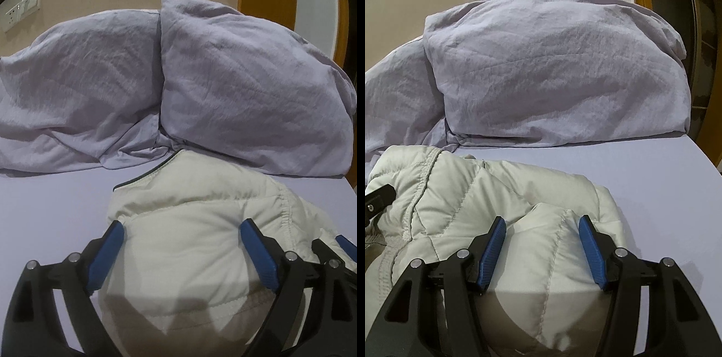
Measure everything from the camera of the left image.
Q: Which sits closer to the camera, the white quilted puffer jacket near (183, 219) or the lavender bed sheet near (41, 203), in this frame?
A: white quilted puffer jacket
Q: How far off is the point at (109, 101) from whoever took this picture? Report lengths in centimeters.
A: 26.4
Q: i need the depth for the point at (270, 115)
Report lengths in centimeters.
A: 24.6
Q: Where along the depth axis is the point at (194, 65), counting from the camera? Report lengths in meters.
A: 0.232
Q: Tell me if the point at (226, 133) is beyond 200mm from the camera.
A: Yep
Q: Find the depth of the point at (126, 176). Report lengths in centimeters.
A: 30.3
